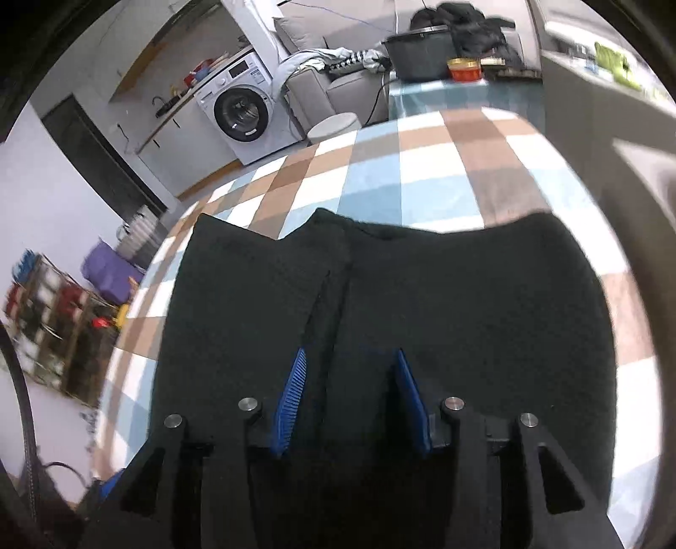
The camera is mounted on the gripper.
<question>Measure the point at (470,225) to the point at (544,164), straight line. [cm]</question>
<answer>13.3 centimetres.</answer>
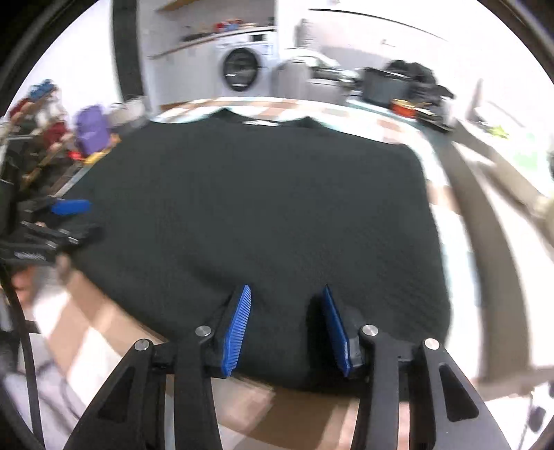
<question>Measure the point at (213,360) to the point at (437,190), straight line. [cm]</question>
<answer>32.7 centimetres.</answer>
